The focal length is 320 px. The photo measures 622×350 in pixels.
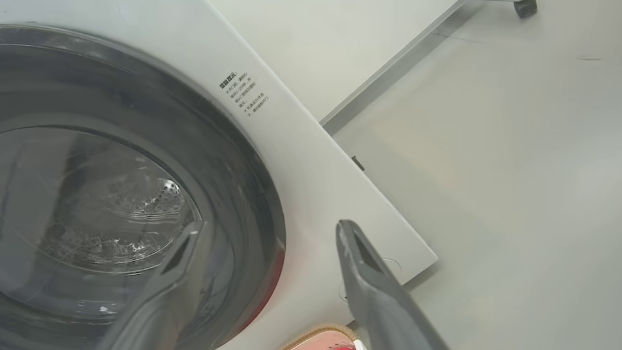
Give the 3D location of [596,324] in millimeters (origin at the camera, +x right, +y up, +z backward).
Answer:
(354, -184, -390)

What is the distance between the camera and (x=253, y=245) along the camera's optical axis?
42.1 centimetres

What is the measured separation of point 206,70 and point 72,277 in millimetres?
367

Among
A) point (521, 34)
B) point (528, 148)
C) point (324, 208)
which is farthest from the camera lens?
point (521, 34)

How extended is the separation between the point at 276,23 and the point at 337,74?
0.726 feet

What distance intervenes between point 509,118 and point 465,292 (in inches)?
15.37

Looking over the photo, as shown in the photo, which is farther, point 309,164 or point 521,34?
point 521,34

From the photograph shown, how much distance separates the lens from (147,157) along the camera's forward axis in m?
0.368

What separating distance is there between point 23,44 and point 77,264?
0.307 m

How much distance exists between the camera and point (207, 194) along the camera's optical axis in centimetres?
38.6

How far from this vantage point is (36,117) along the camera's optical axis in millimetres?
304

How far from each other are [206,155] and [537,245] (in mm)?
504

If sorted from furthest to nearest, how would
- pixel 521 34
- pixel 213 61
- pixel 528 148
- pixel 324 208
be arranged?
1. pixel 521 34
2. pixel 528 148
3. pixel 324 208
4. pixel 213 61

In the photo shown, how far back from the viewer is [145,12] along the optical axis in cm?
30.8

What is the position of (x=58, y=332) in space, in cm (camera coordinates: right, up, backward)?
(-38.0, -23.3, -41.7)

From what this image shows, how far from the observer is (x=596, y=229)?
1.536ft

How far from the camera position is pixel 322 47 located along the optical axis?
0.961 m

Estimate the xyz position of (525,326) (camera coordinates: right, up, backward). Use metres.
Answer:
(0.298, -0.209, -0.437)

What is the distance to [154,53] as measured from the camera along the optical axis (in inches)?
12.70

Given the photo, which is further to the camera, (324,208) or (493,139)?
(493,139)

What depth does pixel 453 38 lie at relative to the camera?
106.9 centimetres

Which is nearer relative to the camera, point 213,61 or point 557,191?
point 213,61

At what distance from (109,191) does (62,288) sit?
0.184 m
